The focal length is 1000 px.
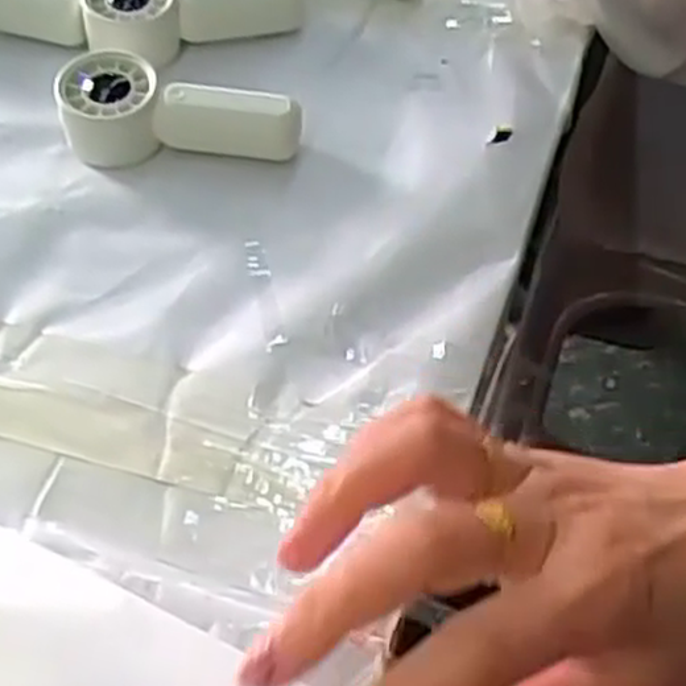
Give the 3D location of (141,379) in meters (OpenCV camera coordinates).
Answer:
(-0.078, 0.014, 0.391)

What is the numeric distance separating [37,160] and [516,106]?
23.1cm

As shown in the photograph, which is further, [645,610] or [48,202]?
[48,202]

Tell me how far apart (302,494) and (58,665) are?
0.104 meters

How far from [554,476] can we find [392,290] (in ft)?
0.464

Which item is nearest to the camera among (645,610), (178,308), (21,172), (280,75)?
(645,610)

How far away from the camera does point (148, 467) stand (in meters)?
0.369

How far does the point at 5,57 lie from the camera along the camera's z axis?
0.519 meters

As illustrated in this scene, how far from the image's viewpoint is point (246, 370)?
0.394 m

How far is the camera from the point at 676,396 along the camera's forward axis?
1.247 metres

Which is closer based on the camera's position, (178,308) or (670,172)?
(178,308)

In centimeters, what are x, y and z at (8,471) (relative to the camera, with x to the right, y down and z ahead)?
(-12.2, 4.7, 36.8)

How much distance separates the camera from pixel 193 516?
1.173 feet

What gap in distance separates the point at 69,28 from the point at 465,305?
0.860 ft

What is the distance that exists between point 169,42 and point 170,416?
22.7cm

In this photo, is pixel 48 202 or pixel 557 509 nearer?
pixel 557 509

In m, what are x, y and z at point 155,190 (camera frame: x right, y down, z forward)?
(-0.086, -0.070, 0.457)

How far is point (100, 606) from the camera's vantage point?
31.2cm

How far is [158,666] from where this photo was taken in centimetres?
29.7

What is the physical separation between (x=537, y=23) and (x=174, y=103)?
8.29 inches

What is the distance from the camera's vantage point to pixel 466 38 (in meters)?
0.530

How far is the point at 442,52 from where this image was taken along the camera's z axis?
52.2 cm

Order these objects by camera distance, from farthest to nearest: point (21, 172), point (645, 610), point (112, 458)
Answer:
point (21, 172), point (112, 458), point (645, 610)
